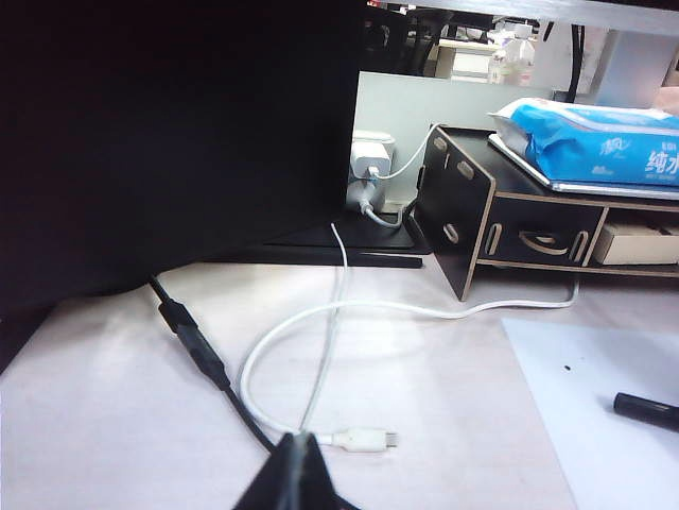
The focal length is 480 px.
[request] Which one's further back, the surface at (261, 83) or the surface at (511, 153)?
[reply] the surface at (511, 153)
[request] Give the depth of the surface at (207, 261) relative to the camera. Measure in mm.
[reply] about 466 mm
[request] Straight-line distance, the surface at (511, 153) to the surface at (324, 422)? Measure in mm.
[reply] about 321 mm
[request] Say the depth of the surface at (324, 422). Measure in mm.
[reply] about 307 mm
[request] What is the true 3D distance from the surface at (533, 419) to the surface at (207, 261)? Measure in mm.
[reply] about 314 mm
